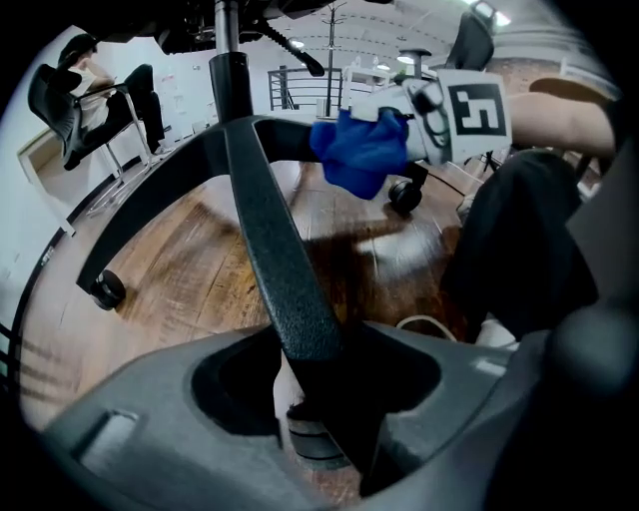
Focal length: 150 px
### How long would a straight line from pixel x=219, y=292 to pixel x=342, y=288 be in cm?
16.8 centimetres

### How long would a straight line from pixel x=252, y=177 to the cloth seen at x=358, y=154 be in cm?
12.4 centimetres

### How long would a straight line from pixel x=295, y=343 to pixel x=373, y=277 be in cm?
16.3 centimetres

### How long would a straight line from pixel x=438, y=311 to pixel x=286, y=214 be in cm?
23.3 centimetres

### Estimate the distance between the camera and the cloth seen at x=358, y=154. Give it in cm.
14.9 centimetres

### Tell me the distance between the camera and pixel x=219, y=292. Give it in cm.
18.1 centimetres

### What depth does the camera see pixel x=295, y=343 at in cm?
6.9 centimetres

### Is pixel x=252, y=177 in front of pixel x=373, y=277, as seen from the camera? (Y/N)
Y

